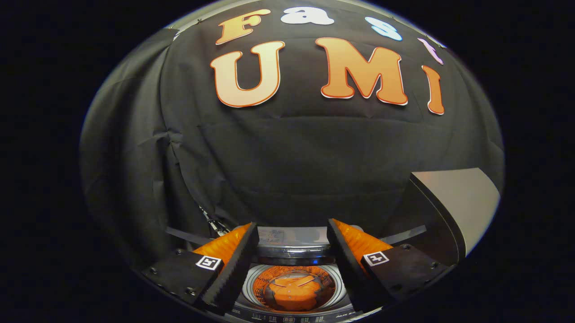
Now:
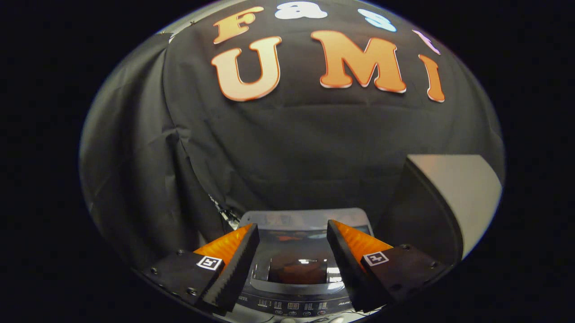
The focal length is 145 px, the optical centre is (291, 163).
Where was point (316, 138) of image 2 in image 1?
[313, 151]
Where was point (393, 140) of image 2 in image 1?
[392, 154]
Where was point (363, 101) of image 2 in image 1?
[363, 114]
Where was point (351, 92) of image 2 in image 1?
[352, 103]
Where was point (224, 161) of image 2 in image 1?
[215, 170]
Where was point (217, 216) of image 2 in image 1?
[206, 226]
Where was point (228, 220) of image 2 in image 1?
[217, 230]
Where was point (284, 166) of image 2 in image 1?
[277, 178]
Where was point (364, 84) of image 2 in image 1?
[365, 96]
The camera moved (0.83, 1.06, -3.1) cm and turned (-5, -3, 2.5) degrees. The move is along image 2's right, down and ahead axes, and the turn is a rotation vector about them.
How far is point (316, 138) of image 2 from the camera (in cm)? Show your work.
Match in image 1: (313, 151)
Lens distortion: small
With the camera's turn undone = (313, 151) rotated by (5, 3, -2.5) degrees = (320, 137)
Disparity in x = 320 - 316 = 4 px, too small to triangulate
Depth ~ 60.9 cm
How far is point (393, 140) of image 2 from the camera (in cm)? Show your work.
Match in image 1: (392, 154)
Lens distortion: too large to triangulate
Depth ~ 54.1 cm
